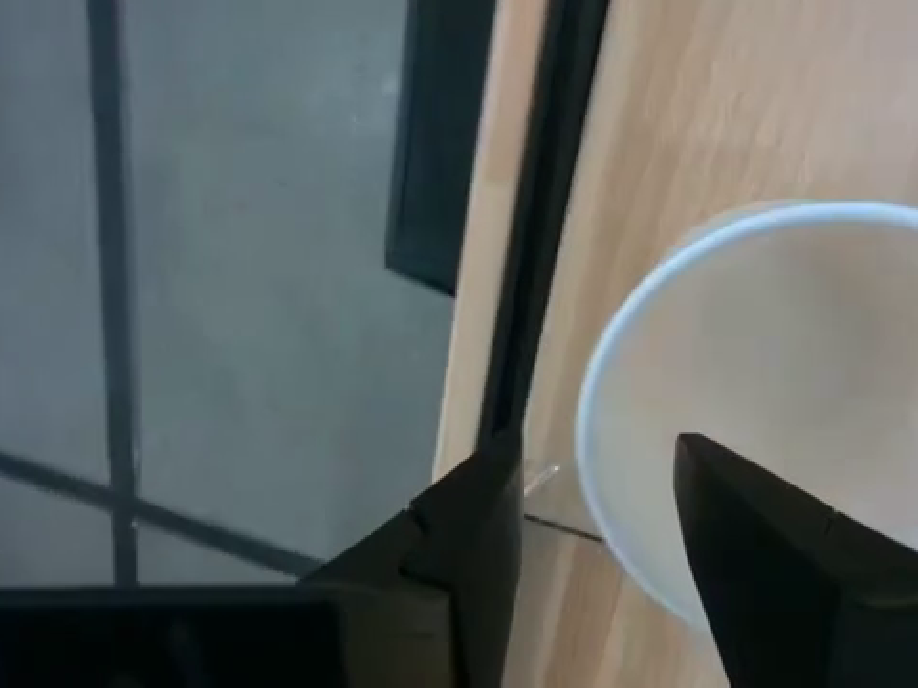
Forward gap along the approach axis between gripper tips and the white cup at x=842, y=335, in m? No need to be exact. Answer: ~0.08 m
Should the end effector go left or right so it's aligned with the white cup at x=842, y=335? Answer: right
